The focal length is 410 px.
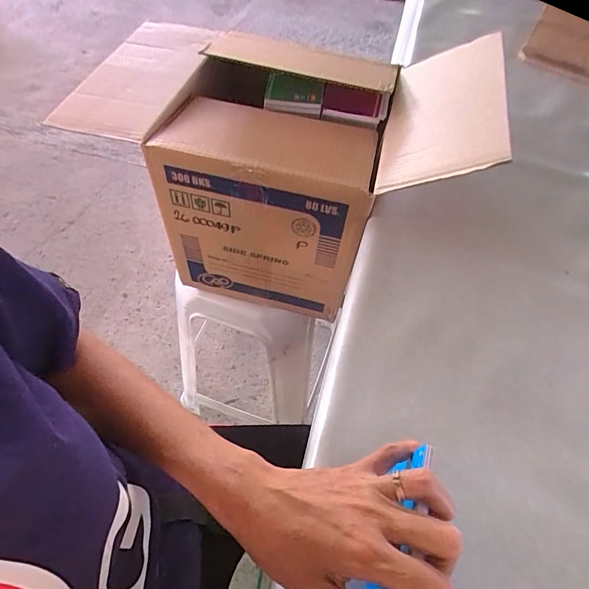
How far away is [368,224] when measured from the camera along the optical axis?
1.589 feet

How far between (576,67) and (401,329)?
613 millimetres

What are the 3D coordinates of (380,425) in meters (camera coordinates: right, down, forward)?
(0.074, 0.112, 0.351)

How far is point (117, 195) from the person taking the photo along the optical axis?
1.467m

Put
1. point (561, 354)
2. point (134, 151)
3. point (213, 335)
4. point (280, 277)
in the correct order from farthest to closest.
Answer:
1. point (134, 151)
2. point (213, 335)
3. point (280, 277)
4. point (561, 354)

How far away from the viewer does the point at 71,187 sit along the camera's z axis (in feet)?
4.897

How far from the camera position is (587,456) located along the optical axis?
345 mm

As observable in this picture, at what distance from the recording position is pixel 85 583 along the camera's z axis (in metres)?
0.207

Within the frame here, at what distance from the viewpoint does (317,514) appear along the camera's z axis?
0.246m

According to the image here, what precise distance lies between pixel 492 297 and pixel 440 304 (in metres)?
0.058

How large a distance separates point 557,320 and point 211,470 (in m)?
0.370

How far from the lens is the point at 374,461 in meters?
0.281

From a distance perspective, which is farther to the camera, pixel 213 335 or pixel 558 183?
pixel 213 335

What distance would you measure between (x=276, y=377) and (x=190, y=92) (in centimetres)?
53.2

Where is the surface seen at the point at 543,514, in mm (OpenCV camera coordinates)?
(196, 173, 321)

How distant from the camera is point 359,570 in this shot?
8.84 inches

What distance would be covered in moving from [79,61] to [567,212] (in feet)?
6.538

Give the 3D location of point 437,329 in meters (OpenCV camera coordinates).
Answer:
(0.141, 0.034, 0.404)

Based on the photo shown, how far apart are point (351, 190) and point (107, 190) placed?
4.209ft

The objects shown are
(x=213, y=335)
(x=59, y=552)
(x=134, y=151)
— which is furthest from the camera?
(x=134, y=151)

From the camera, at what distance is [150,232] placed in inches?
54.06

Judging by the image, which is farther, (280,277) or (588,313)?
(280,277)

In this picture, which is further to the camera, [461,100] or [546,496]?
[461,100]
